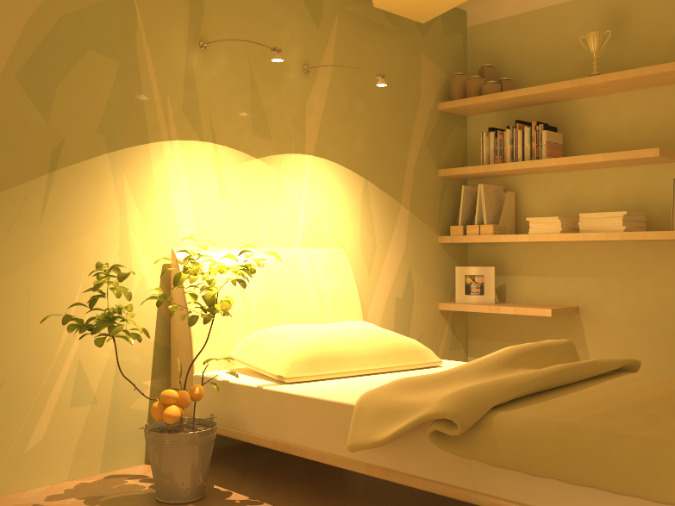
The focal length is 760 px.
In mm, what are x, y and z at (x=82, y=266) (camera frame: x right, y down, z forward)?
(-990, 53, 2986)

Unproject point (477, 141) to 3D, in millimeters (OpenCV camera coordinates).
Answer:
(869, -692, 4734)

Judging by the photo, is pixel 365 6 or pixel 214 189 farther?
pixel 365 6

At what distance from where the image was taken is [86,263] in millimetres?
2998

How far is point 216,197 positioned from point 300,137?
0.60 m

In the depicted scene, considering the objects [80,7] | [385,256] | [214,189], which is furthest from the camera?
[385,256]

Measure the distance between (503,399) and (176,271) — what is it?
62.0 inches

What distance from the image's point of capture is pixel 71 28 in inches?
116

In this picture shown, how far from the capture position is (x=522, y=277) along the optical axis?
4.50m

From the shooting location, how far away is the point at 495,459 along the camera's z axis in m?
1.99

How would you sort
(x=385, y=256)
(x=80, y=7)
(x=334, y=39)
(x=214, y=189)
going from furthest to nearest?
(x=385, y=256)
(x=334, y=39)
(x=214, y=189)
(x=80, y=7)

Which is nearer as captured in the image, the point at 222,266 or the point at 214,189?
the point at 222,266

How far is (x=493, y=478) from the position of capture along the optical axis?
2077mm

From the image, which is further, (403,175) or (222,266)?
(403,175)

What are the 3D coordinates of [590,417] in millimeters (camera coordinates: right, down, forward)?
(674, 439, 2036)

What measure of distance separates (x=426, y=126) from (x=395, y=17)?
0.65 m

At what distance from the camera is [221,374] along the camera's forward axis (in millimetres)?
3066

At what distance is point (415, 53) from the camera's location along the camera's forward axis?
443 centimetres

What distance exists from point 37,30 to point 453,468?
2.16 metres

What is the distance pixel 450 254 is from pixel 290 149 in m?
1.40

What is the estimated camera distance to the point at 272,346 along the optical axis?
3.04 meters

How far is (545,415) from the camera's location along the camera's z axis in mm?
2060

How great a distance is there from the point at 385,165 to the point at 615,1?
1.52 metres
